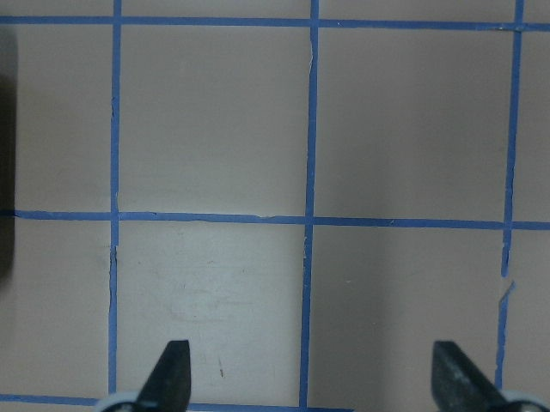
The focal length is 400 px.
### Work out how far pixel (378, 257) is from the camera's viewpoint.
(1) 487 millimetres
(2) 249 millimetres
(1) 487 millimetres

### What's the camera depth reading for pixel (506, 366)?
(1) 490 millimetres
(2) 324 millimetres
(1) 490 millimetres

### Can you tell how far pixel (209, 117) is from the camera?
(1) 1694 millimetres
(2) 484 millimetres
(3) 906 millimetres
(2) 484 millimetres

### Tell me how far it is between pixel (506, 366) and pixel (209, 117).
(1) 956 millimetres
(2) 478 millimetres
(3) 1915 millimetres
(2) 478 millimetres

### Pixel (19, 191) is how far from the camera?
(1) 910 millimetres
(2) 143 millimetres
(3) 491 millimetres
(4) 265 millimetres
(3) 491 millimetres

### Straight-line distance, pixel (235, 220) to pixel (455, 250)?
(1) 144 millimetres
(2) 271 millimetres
(2) 271 millimetres

